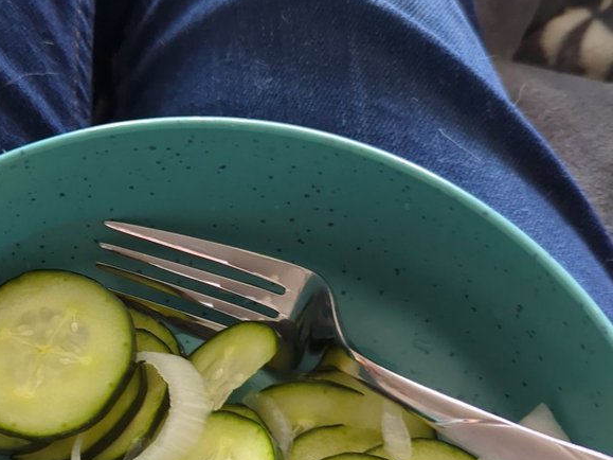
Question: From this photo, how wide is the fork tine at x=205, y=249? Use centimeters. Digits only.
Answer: 0.4

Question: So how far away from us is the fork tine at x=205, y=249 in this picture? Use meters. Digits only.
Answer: 0.349

